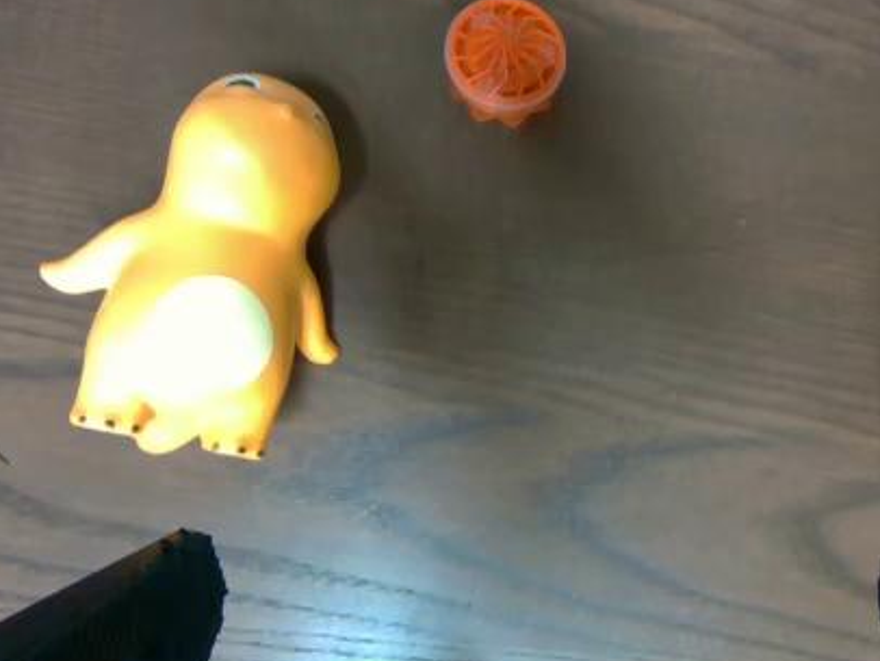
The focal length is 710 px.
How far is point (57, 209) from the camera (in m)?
0.289
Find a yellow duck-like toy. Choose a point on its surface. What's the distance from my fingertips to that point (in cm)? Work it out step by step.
Where the fingertips would meet: at (536, 572), depth ≈ 9.5 cm
Yellow duck-like toy: at (213, 310), depth ≈ 23.1 cm
Ahead = object depth - fingertip depth = 23.1 - 9.5 = 13.6 cm
Right of the fingertips ≈ -10.8 cm
Down from the fingertips ≈ -3.8 cm
Total distance = √(ahead² + right² + down²) = √(13.6² + (-10.8)² + (-3.8)²) = 17.8 cm
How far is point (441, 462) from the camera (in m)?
0.296
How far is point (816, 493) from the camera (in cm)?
31.6
